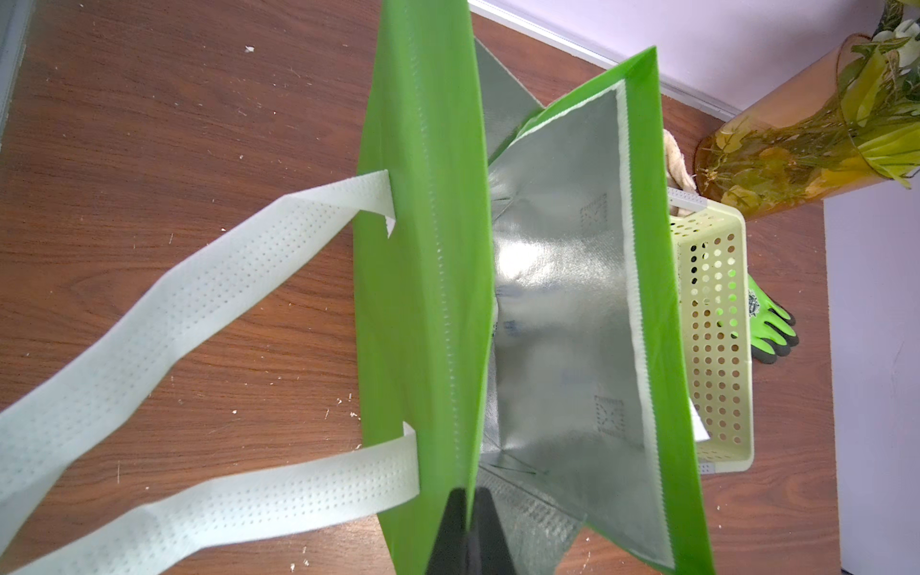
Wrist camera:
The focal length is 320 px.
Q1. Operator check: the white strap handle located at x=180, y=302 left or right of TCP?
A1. left

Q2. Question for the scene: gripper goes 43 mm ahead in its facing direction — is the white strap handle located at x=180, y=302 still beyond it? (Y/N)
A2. N

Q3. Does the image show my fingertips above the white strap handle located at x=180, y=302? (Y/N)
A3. N

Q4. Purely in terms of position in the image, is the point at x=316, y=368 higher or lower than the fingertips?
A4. higher

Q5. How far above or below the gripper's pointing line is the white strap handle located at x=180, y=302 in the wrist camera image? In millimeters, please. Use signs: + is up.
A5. 46

